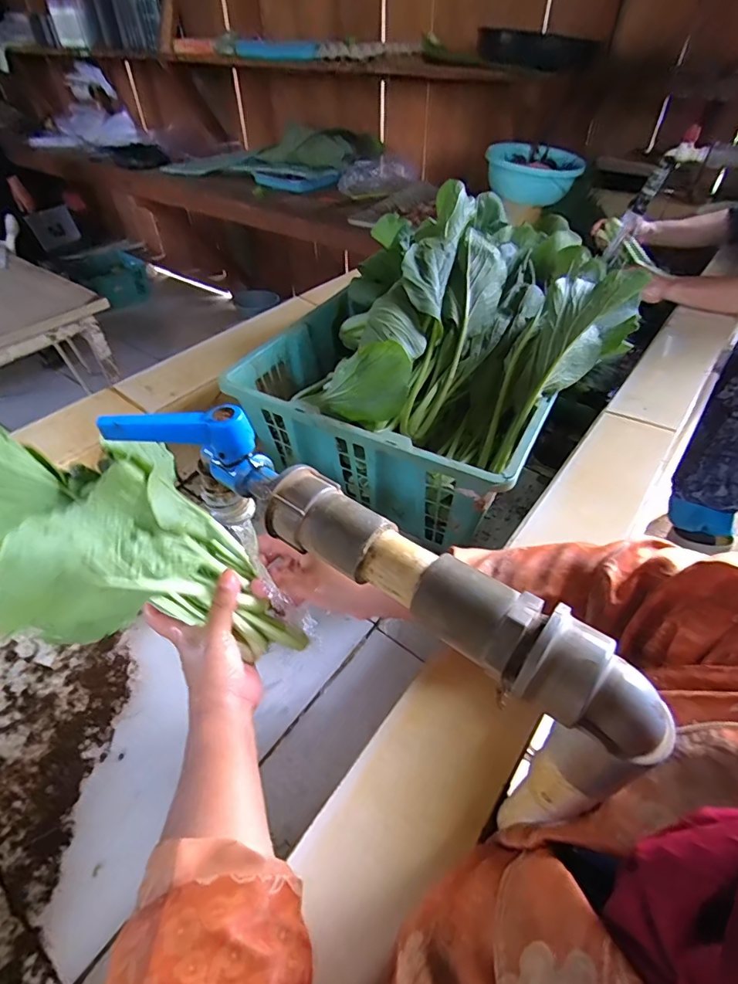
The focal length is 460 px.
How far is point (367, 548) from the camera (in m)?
0.182
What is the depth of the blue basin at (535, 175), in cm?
139.2
